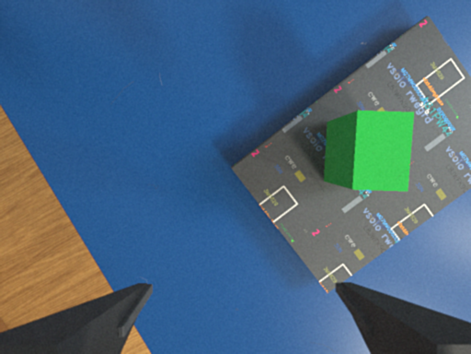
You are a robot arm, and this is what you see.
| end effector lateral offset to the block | right by 2.7 in |
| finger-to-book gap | 4.8 in |
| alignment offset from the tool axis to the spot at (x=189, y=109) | left by 1.6 in, then up by 3.7 in |
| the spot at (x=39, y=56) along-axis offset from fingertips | 3.5 in |
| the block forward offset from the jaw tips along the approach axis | 1.2 in |
